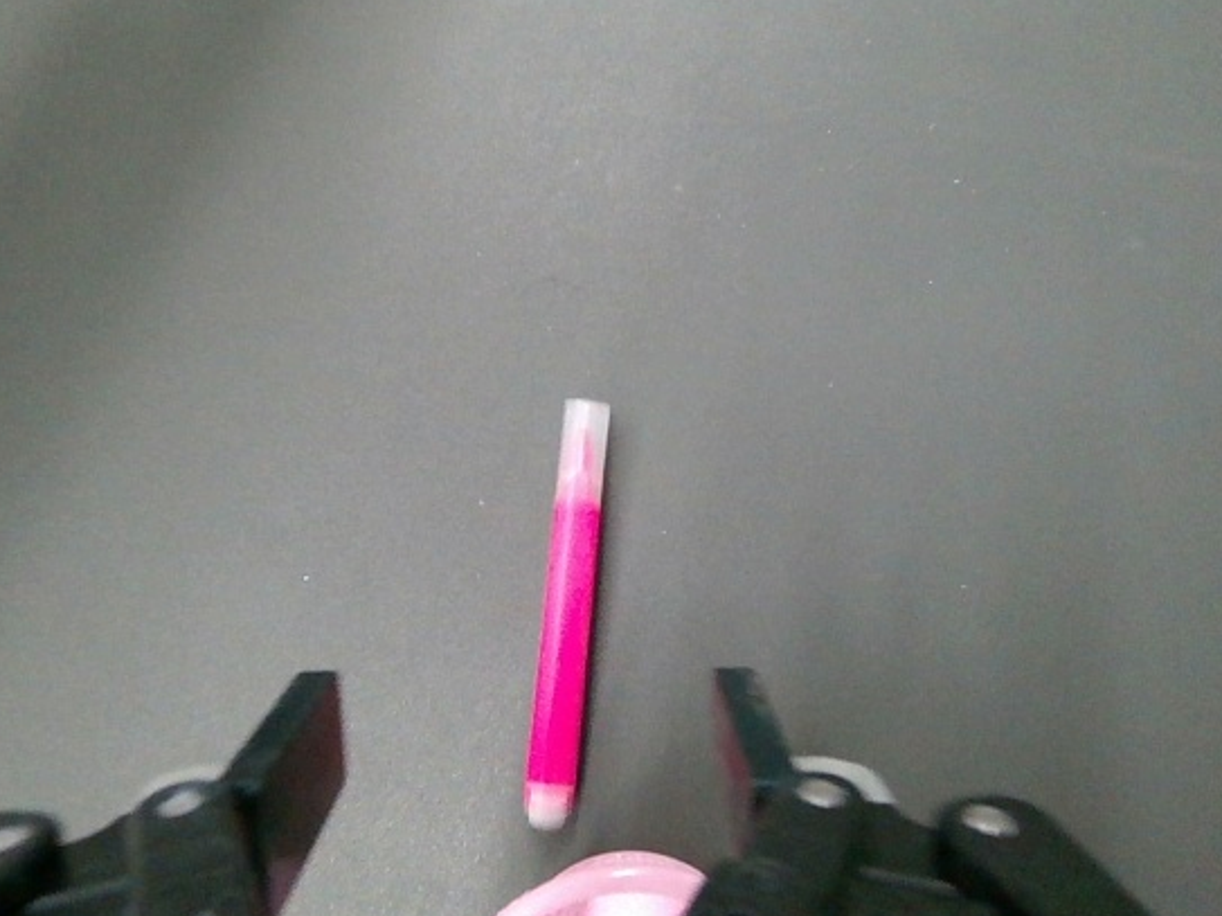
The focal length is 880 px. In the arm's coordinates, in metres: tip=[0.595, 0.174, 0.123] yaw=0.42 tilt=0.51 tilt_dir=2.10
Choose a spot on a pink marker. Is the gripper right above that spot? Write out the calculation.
Pink marker: at (559, 707)
Where the gripper would land: (578, 766)
Error right in the image: about -0.005 m
Error up in the image: about 0.018 m
Image right, in the arm's axes = (cos(yaw), sin(yaw)) = (cos(0.42), sin(0.42)) = (0.913, 0.408)
Image up, in the arm's axes = (-sin(yaw), cos(yaw)) = (-0.408, 0.913)
Move = error right * image right + error up * image up = -0.005 * (0.913, 0.408) + 0.018 * (-0.408, 0.913) = (-0.012, 0.014) m
Goal = tip + move = (0.595, 0.174) + (-0.012, 0.014) = (0.583, 0.188) m
Distance to move = sqrt((-0.012)^2 + 0.014^2) = 0.018 m
Lined up (within 0.02 m)? 0.018 < 0.02, so yes
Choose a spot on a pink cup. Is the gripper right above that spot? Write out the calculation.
Pink cup: at (624, 899)
Where the gripper would land: (578, 766)
Error right in the image: about 0.016 m
Error up in the image: about -0.029 m
Image right, in the arm's axes = (cos(yaw), sin(yaw)) = (cos(0.42), sin(0.42)) = (0.913, 0.408)
Image up, in the arm's axes = (-sin(yaw), cos(yaw)) = (-0.408, 0.913)
Move = error right * image right + error up * image up = 0.016 * (0.913, 0.408) + (-0.029) * (-0.408, 0.913) = (0.026, -0.020) m
Goal = tip + move = (0.595, 0.174) + (0.026, -0.020) = (0.621, 0.154) m
Distance to move = sqrt(0.026^2 + (-0.020)^2) = 0.033 m
Lined up (within 0.02 m)? 0.033 >= 0.02, so no
